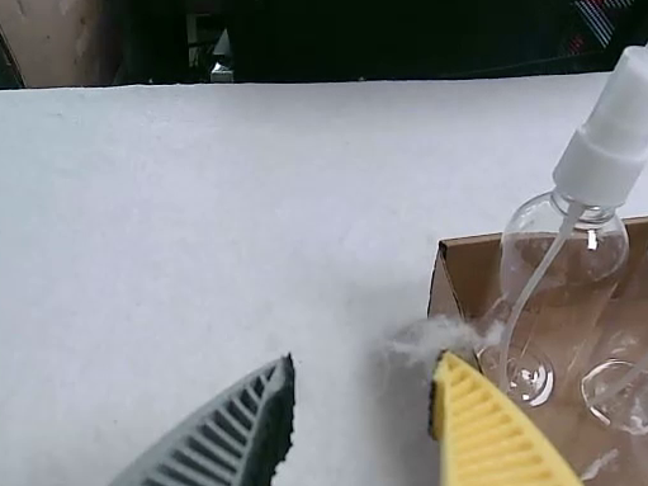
more distant of the point at (384,433) / the capped bottle located at (561,239)	The point at (384,433).
the point at (421,316) camera depth	28 centimeters.
nearest to cam (the point at (298,452)|the point at (384,175))	The point at (298,452).
